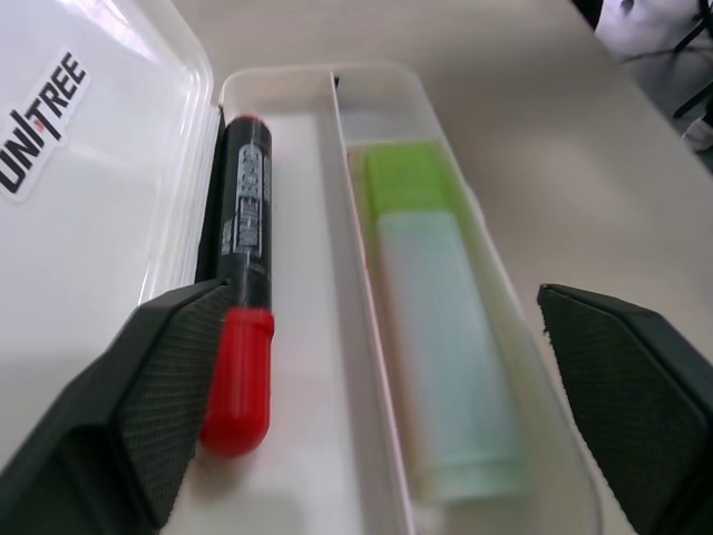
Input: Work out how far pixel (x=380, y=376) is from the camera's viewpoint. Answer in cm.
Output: 11.9 centimeters.
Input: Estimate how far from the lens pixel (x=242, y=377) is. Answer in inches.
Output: 4.3 inches.
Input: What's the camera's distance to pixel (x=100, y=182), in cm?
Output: 11.8 centimeters.
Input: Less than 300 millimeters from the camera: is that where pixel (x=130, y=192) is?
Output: Yes.
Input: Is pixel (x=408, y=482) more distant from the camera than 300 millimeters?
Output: No.
